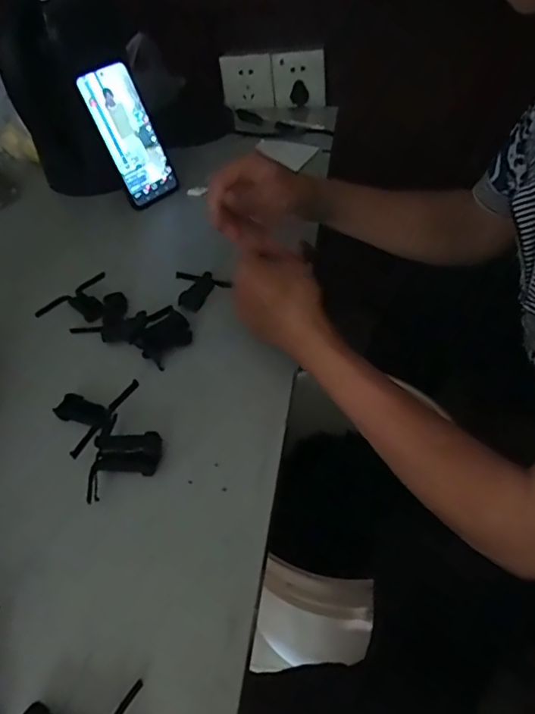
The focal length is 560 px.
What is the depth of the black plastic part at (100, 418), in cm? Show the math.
Opposite edges: (137, 380), (70, 455)
Real size across the line of sight ≈ 8.2 cm
Size in the image = √((137 − 70)² + (455 − 380)²) = 101 px
Depth = focal length × real size / size in the image = 560 × 8.2 / 101 = 45.5 cm
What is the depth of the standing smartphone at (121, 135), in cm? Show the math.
Opposite edges: (98, 67), (160, 200)
Real size across the line of sight ≈ 18.1 cm
Size in the image = √((160 − 98)² + (200 − 67)²) = 147 px
Depth = focal length × real size / size in the image = 560 × 18.1 / 147 = 69.0 cm
